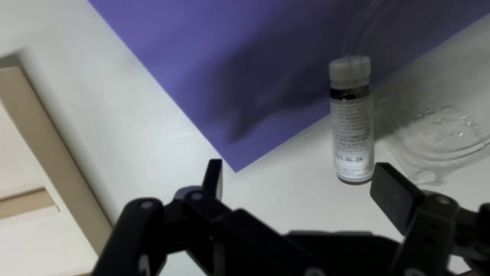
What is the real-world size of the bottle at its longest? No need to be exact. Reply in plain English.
The maximum extent of the bottle is roughly 81 mm.
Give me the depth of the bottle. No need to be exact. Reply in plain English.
The distance from the camera to the bottle is 166 mm.
